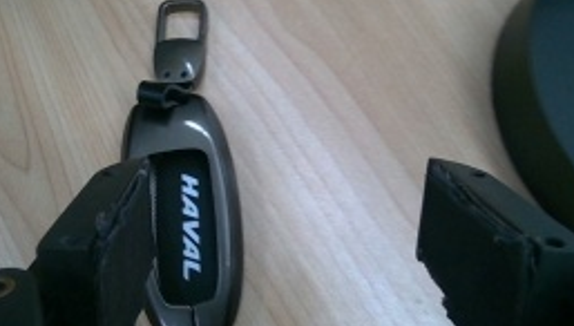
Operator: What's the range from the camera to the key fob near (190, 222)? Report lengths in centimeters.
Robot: Approx. 17.1 centimeters
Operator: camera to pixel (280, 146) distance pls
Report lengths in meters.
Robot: Approx. 0.194 meters
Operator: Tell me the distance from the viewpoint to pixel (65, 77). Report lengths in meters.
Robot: Approx. 0.196 meters
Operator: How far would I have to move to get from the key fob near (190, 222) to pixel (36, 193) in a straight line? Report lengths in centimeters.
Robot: Approx. 6.5 centimeters
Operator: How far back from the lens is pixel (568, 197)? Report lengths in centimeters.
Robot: Approx. 17.9 centimeters
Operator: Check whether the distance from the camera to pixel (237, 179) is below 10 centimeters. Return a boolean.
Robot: False
